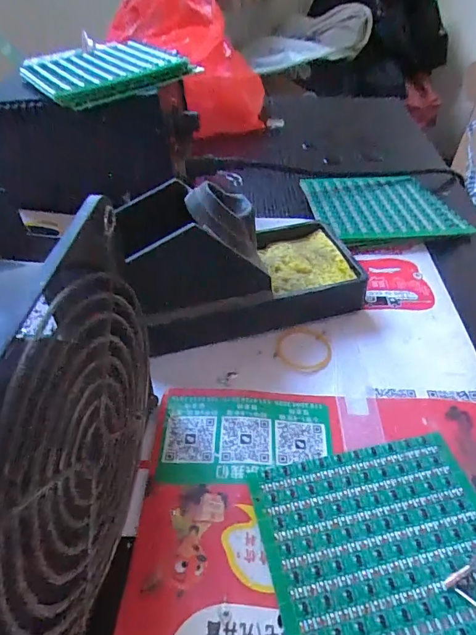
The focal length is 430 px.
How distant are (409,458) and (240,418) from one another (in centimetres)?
8.0

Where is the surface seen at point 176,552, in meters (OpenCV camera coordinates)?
(-0.025, 0.093, 0.170)

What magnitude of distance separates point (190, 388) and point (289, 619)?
110mm

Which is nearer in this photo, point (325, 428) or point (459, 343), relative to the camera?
point (325, 428)

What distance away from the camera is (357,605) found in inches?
6.13

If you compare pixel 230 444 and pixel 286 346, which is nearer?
pixel 230 444

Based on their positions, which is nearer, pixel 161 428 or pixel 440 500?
pixel 440 500

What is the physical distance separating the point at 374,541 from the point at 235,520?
0.056 meters

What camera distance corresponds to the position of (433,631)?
150 mm

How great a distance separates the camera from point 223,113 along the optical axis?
46.6 cm

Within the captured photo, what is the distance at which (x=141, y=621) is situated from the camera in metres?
0.152

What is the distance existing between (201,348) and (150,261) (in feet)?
0.195

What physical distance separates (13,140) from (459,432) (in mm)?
346

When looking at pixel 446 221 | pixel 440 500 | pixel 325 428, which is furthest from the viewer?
pixel 446 221

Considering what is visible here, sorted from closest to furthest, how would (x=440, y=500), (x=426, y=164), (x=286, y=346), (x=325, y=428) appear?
1. (x=440, y=500)
2. (x=325, y=428)
3. (x=286, y=346)
4. (x=426, y=164)

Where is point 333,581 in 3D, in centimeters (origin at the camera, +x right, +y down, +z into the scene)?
(3.6, 9.9, 16.1)

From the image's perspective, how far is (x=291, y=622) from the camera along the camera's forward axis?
152mm

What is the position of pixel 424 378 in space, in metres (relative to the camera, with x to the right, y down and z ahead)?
(0.103, 0.034, 0.236)

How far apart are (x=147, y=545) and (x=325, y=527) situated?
0.237 feet

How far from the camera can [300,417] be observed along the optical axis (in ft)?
0.702

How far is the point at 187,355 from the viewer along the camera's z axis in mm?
246

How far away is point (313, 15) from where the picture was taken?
108.3 cm

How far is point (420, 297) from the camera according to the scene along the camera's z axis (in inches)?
11.12
